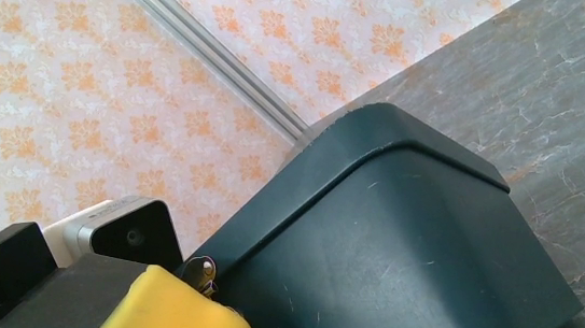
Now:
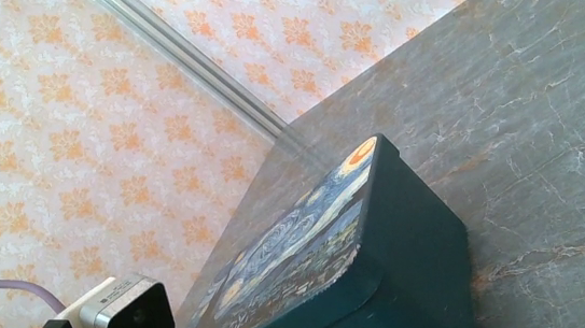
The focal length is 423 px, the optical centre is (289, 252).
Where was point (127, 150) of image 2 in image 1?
[146, 142]
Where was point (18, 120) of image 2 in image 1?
[39, 107]
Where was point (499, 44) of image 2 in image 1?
[547, 53]
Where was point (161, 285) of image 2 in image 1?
moved
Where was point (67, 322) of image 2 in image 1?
moved
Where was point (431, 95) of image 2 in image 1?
[469, 103]
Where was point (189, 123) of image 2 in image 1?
[209, 119]
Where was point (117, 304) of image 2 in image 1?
moved
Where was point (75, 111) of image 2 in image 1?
[97, 100]
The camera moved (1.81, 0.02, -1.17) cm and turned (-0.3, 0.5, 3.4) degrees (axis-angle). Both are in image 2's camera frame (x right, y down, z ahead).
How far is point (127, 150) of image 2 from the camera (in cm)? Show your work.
In image 1: (146, 142)
Lens distortion: small
Without the rotation = (146, 142) rotated by (0.3, -0.5, -3.4) degrees = (135, 148)
Parallax in x = 135 − 127 = 8 px, too small to triangulate
Estimated depth ≈ 71.4 cm
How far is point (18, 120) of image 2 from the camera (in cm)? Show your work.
In image 1: (39, 107)
Lens distortion: small
Without the rotation = (39, 107) rotated by (0.3, -0.5, -3.4) degrees = (25, 119)
Parallax in x = 25 − 18 = 7 px, too small to triangulate
Estimated depth ≈ 64.1 cm
